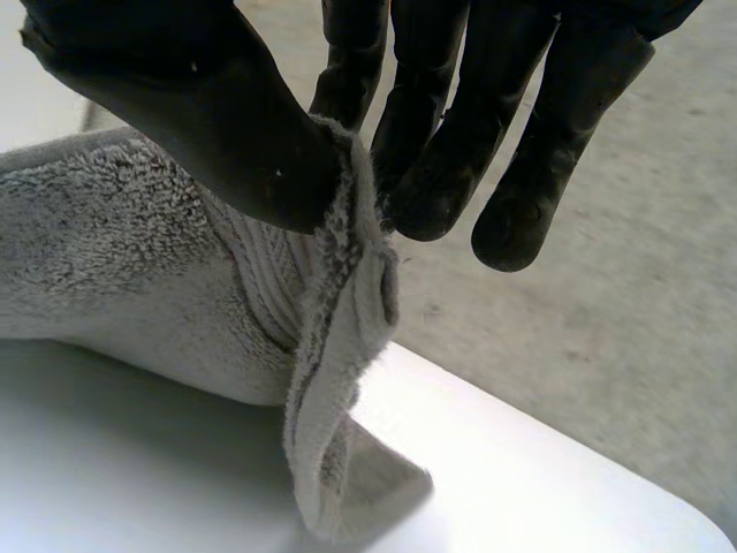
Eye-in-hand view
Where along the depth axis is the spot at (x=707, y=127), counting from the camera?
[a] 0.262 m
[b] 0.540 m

b

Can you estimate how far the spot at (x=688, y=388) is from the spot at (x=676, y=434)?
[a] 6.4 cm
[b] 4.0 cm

a

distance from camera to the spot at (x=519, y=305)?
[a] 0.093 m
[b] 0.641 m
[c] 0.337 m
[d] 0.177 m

b

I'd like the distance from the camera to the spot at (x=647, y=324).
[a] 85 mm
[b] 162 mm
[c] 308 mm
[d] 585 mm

d

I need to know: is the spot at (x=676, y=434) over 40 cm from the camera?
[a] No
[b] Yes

b

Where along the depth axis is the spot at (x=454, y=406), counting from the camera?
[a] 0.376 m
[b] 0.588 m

b

